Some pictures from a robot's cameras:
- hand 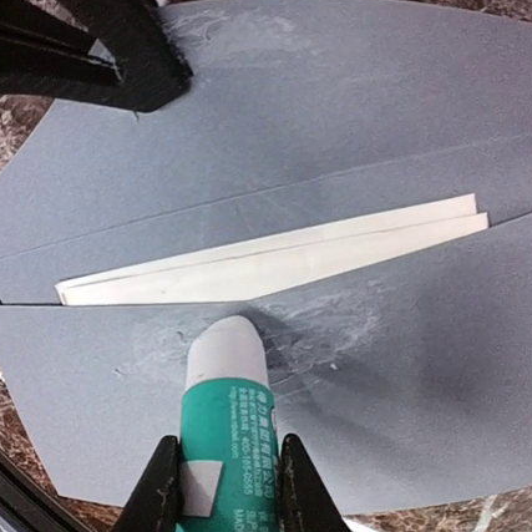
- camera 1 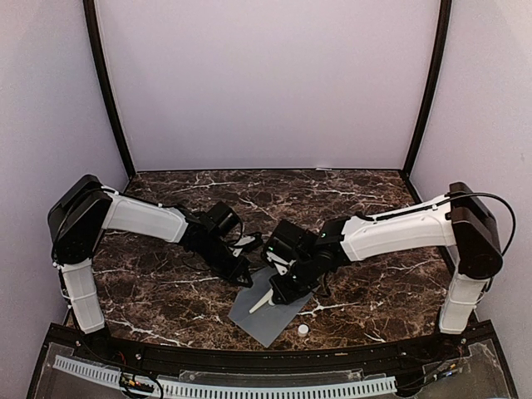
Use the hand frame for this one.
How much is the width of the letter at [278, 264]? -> 1.5 centimeters
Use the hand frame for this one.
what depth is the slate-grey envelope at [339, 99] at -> 10.0 centimeters
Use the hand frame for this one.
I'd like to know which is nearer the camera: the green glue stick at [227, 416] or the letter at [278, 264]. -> the green glue stick
